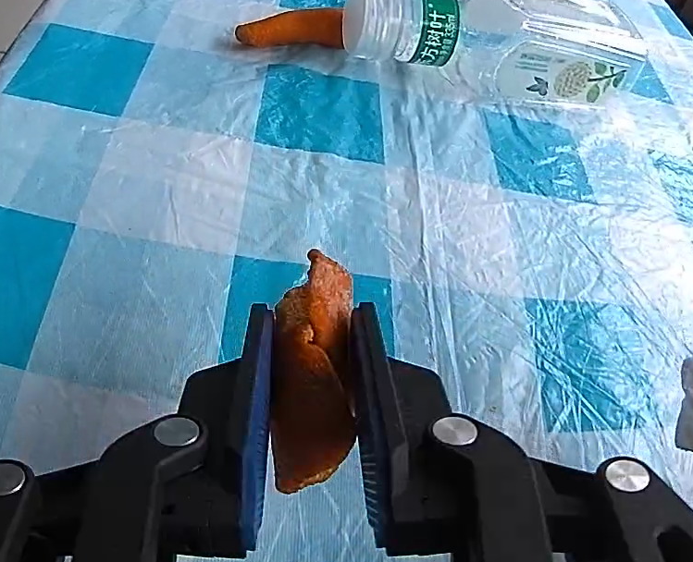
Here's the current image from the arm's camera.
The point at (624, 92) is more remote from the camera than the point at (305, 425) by 21 cm.
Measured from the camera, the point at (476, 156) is 25 cm away.
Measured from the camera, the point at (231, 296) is 18 cm away.
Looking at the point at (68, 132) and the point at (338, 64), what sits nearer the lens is the point at (68, 132).
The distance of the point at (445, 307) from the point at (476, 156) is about 9 cm.
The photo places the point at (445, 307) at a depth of 20 cm.
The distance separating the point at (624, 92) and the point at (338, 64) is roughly 20 cm.
